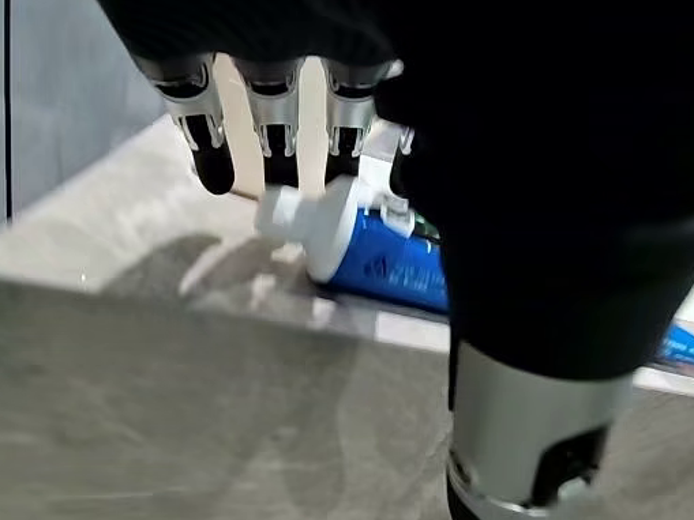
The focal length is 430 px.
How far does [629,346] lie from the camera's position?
0.067 metres

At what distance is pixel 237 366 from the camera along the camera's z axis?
0.488 feet

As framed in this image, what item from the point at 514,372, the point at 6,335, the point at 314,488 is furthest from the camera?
the point at 314,488

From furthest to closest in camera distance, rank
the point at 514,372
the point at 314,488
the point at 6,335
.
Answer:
the point at 314,488, the point at 6,335, the point at 514,372

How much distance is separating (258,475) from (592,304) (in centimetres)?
15.4

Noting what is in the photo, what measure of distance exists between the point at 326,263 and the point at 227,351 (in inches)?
1.85

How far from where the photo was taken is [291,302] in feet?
0.500

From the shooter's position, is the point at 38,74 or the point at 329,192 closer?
the point at 329,192

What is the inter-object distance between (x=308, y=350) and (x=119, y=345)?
0.063 m

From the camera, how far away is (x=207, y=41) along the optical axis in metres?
0.075

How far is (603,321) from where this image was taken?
0.065 meters

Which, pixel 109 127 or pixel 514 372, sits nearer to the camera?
pixel 514 372

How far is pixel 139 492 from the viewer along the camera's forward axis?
161mm

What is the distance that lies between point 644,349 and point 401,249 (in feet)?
0.308

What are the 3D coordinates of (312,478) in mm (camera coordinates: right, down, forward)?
(-15, 95, 177)

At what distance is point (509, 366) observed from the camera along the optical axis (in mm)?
72

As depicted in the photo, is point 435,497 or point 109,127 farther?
point 109,127

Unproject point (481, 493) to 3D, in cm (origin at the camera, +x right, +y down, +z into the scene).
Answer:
(2.5, 4.4, 7.8)

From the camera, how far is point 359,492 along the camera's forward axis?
18.7 cm

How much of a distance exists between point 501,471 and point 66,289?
4.99 inches

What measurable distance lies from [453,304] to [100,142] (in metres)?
0.573

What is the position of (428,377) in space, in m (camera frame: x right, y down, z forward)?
(0.033, 0.048, 0.169)

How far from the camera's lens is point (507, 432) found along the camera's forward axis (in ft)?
0.241
